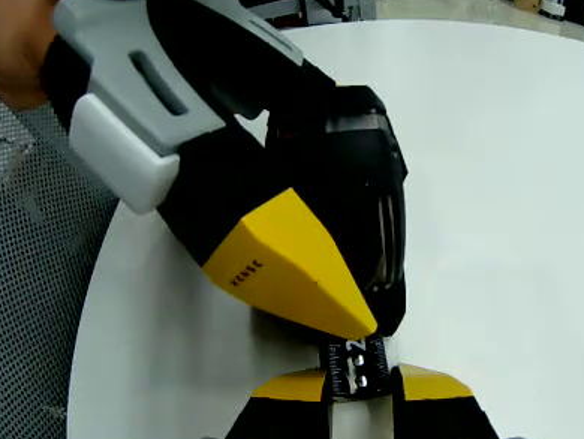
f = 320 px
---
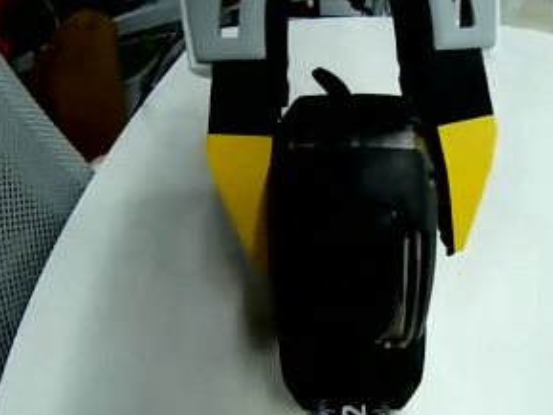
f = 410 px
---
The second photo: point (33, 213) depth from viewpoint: 9.4 inches
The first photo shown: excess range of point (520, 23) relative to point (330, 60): 72.0 inches
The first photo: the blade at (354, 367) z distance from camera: 4.4 inches
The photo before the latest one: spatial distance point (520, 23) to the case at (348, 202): 142.6 inches
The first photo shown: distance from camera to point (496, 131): 7.9 inches
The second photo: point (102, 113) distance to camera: 31.4 inches
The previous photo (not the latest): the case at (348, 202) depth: 3.6 inches
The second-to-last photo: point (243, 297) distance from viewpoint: 3.3 inches
